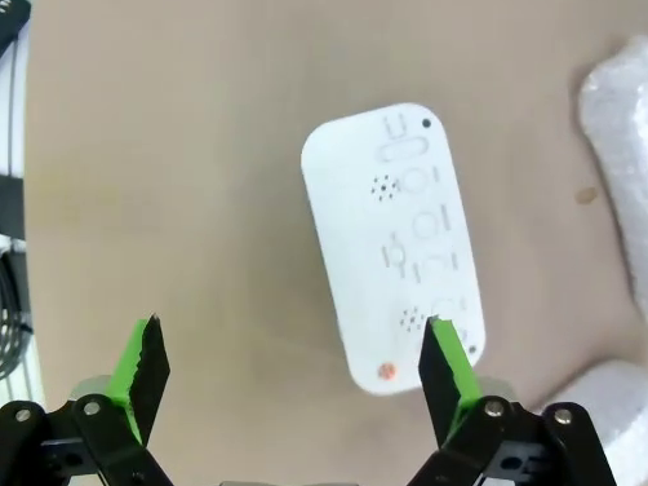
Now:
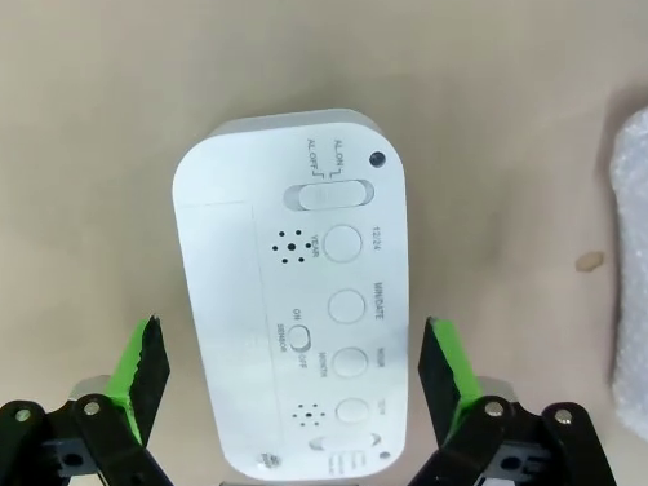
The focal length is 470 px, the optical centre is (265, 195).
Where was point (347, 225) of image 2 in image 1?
[416, 168]
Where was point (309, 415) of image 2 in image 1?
[412, 319]
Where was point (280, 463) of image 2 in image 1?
[395, 372]
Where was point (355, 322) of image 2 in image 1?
[432, 235]
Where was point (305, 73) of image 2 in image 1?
[363, 93]
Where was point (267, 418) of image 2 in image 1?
[383, 328]
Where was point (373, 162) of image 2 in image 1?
[424, 125]
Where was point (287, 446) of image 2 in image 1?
[399, 354]
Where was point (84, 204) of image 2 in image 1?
[212, 210]
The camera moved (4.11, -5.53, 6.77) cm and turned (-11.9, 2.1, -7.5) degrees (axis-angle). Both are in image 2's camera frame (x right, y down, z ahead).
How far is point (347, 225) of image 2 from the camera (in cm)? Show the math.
Same point in image 1: (416, 168)
Lens distortion: small
Corrected for the turn = (416, 168) rotated by (11.9, -2.1, 7.5) degrees = (410, 88)
Shift in y = 88 - 225 = -137 px
Pixels from centre = 88 - 195 = -107 px
Depth = (focal length * move down - pixels from centre * move ahead) / shift = (470 * (-5.53) - (-107) * 6.77) / (-137) = (-2599.1 - (-724.39)) / (-137) = -1874.71 / (-137) = 13.7 cm
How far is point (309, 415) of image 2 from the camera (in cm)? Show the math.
Same point in image 1: (412, 319)
Lens distortion: too large to triangulate
Depth by eye ≈ 15.2 cm
